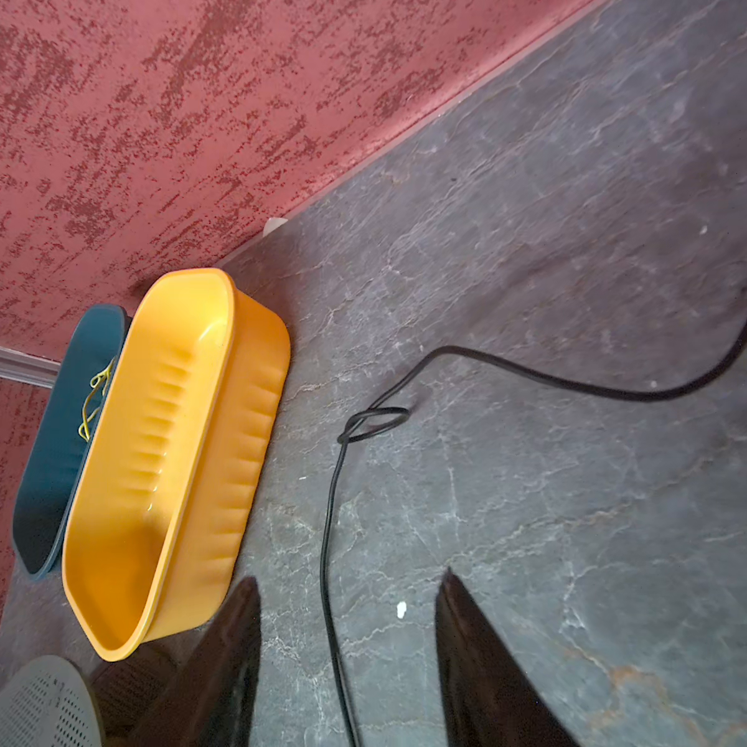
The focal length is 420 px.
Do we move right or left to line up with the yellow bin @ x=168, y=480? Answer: Left
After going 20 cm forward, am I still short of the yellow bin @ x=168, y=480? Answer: Yes
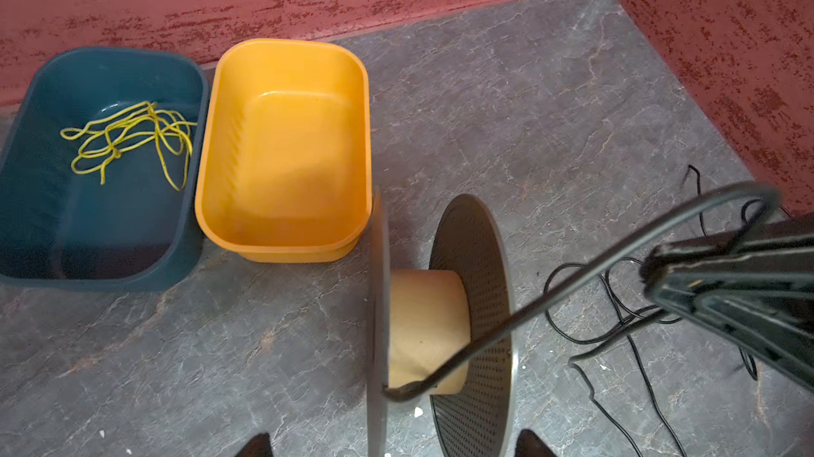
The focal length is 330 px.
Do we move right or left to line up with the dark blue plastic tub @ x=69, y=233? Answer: Left
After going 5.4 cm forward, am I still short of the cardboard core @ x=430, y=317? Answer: Yes
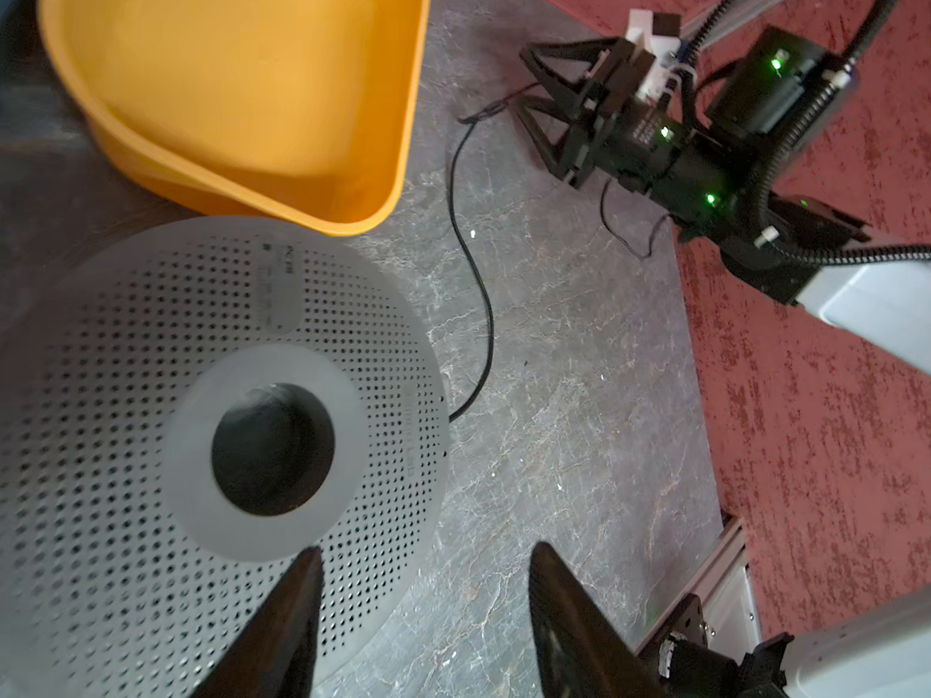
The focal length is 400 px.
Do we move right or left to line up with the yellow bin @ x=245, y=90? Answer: Left
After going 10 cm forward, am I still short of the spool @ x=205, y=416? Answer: No
